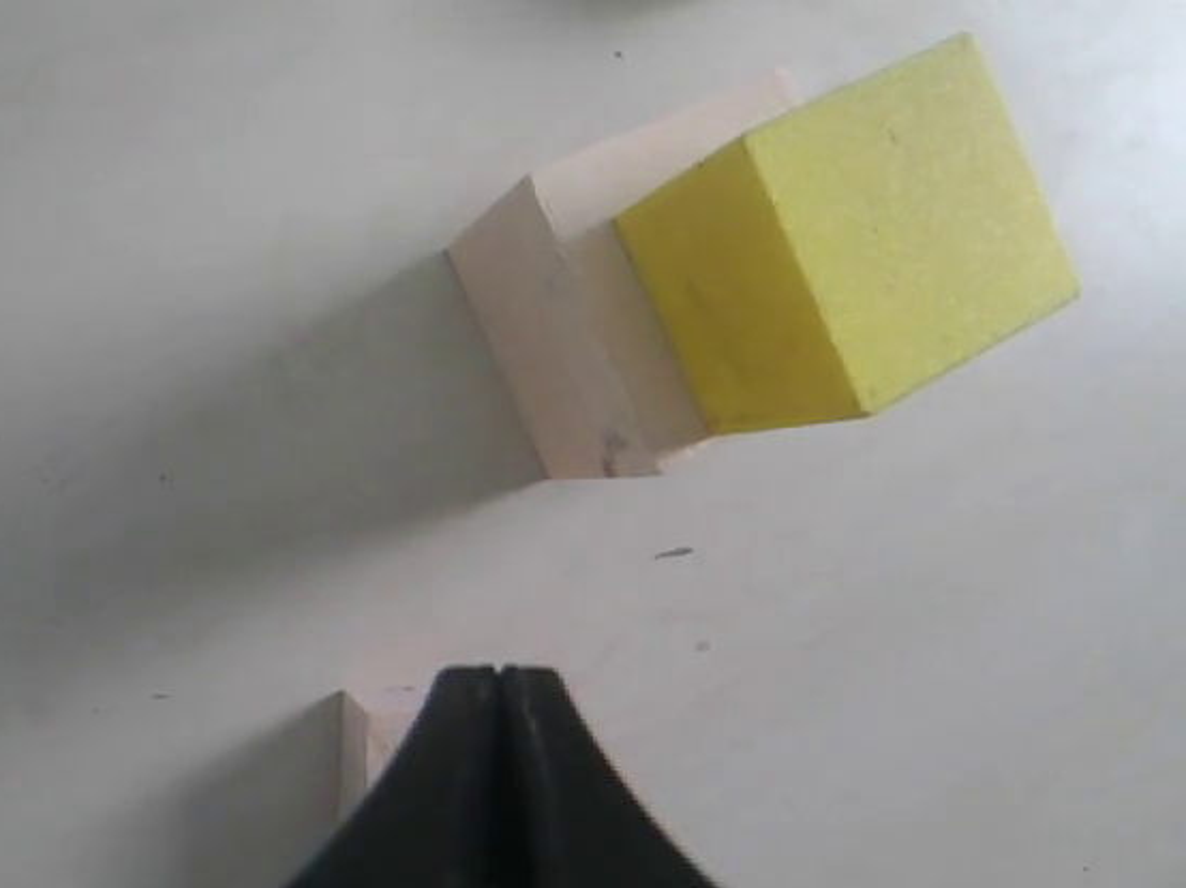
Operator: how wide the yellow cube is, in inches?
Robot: 2.3
